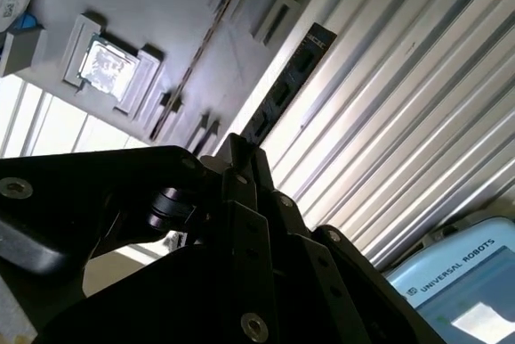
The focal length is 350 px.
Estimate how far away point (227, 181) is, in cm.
11.4
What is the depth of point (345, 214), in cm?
34.5
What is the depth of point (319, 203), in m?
0.34
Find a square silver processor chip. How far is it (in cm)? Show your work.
Pixel: (108, 68)
Edge pixels: (85, 56), (130, 80)
Size in the image = √((130 - 85)² + (80 - 56)²) = 51 px
Actual size ≈ 3.7 cm
Distance from the camera = focal length · actual size / size in the image = 350 · 3.7 / 51 = 25.4 cm
